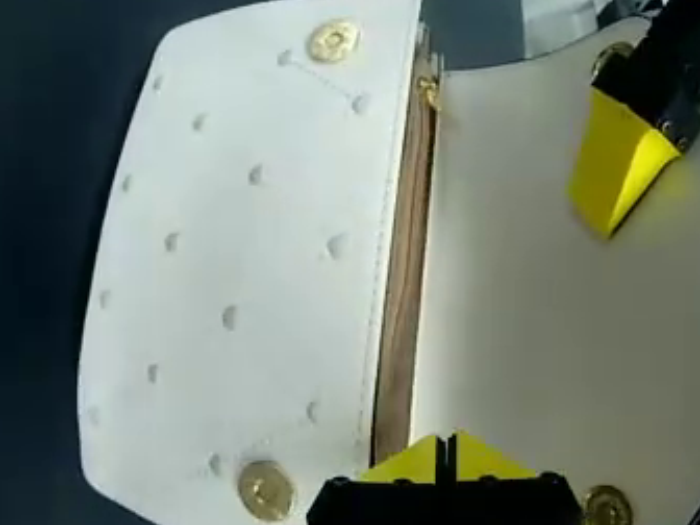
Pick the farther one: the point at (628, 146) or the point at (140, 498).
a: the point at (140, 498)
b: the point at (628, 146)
a
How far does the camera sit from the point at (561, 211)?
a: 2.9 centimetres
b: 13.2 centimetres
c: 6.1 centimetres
b
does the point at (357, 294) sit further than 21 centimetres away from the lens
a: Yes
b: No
b
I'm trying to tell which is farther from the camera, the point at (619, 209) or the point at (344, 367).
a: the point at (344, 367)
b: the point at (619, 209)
a
